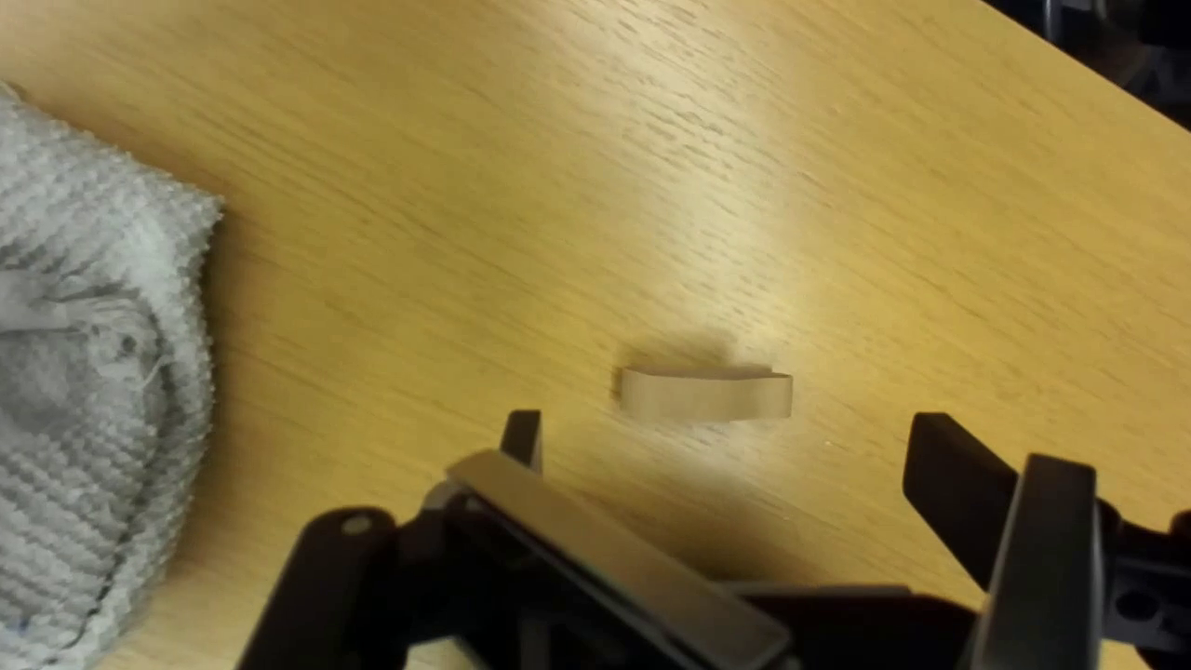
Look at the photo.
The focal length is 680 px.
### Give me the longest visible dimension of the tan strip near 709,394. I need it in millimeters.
approximately 54 mm

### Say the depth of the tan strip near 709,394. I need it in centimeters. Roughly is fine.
approximately 21 cm

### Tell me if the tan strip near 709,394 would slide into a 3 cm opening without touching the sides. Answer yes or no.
yes

